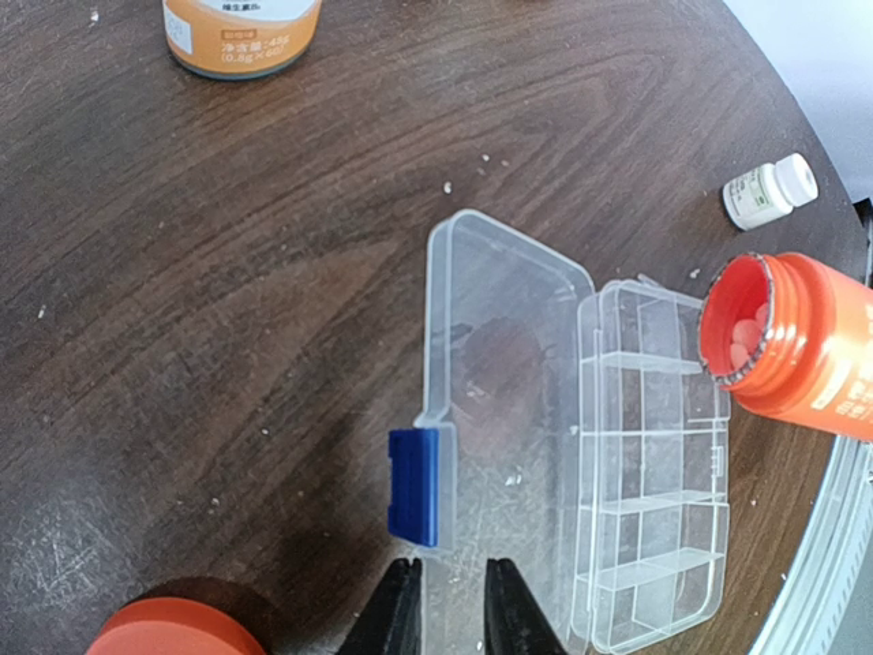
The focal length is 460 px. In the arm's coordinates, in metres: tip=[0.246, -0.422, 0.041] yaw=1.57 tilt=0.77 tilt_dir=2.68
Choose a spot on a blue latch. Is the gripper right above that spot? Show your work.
Blue latch: at (413, 485)
Where the gripper would land: (411, 553)
Offset right in the picture ~ -0.010 m
Offset up in the picture ~ 0.022 m
Picture right, in the arm's axes = (cos(yaw), sin(yaw)) = (cos(1.57), sin(1.57)) = (0.001, 1.000)
Picture up, in the arm's axes = (-sin(yaw), cos(yaw)) = (-1.000, 0.001)
Move = offset right * picture right + offset up * picture up = -0.010 * (0.001, 1.000) + 0.022 * (-1.000, 0.001) = (-0.022, -0.010) m
Goal = tip + move = (0.246, -0.422) + (-0.022, -0.010) = (0.224, -0.432) m
Distance to move = sqrt((-0.022)**2 + (-0.010)**2) = 0.024 m
Lined up (within 0.02 m)? 0.024 >= 0.02, so no
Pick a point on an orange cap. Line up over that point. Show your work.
Orange cap: at (179, 625)
Where the gripper would land: (411, 553)
Offset right in the picture ~ -0.061 m
Offset up in the picture ~ -0.015 m
Picture right, in the arm's axes = (cos(yaw), sin(yaw)) = (cos(1.57), sin(1.57)) = (0.001, 1.000)
Picture up, in the arm's axes = (-sin(yaw), cos(yaw)) = (-1.000, 0.001)
Move = offset right * picture right + offset up * picture up = -0.061 * (0.001, 1.000) + (-0.015) * (-1.000, 0.001) = (0.015, -0.061) m
Goal = tip + move = (0.246, -0.422) + (0.015, -0.061) = (0.261, -0.483) m
Distance to move = sqrt(0.015**2 + (-0.061)**2) = 0.063 m
Lined up to begin with (within 0.02 m)? 0.063 >= 0.02, so no
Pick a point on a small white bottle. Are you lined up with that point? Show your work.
Small white bottle: at (771, 191)
Where the gripper would land: (411, 553)
Offset right in the picture ~ 0.174 m
Offset up in the picture ~ 0.150 m
Picture right, in the arm's axes = (cos(yaw), sin(yaw)) = (cos(1.57), sin(1.57)) = (0.001, 1.000)
Picture up, in the arm's axes = (-sin(yaw), cos(yaw)) = (-1.000, 0.001)
Move = offset right * picture right + offset up * picture up = 0.174 * (0.001, 1.000) + 0.150 * (-1.000, 0.001) = (-0.150, 0.174) m
Goal = tip + move = (0.246, -0.422) + (-0.150, 0.174) = (0.096, -0.248) m
Distance to move = sqrt((-0.150)**2 + 0.174**2) = 0.230 m
Lined up (within 0.02 m)? 0.230 >= 0.02, so no
